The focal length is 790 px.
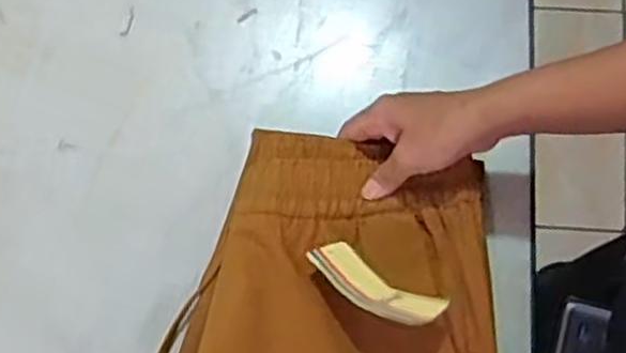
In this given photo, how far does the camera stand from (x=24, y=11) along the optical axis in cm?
64.4

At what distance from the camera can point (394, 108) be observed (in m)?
0.537

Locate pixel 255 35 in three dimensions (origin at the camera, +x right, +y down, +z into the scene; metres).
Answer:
(-0.046, -0.113, 0.637)

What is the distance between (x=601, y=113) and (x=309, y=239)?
20.9 cm

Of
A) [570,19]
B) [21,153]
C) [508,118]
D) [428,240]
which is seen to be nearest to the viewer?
[508,118]

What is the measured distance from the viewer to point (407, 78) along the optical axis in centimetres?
62.8

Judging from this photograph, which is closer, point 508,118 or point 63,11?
point 508,118

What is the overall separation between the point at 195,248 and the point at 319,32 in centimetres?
19.7

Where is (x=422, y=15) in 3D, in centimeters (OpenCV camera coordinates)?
(8.9, -13.1, 64.0)

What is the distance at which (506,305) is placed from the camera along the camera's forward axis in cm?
58.2

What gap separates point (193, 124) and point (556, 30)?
36.83 inches

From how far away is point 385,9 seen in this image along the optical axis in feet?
2.108

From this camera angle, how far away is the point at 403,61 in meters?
0.631

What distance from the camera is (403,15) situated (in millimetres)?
641

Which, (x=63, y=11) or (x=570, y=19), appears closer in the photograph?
(x=63, y=11)

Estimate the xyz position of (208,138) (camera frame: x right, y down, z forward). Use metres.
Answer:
(-0.081, -0.030, 0.621)

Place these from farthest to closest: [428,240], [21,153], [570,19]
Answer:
[570,19]
[21,153]
[428,240]

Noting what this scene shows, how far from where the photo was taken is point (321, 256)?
0.534 metres

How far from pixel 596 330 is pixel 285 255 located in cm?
20.6

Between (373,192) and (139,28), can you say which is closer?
(373,192)

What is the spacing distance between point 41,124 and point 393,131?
0.280 metres

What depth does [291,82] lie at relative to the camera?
0.626 metres

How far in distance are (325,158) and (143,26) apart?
0.198 metres
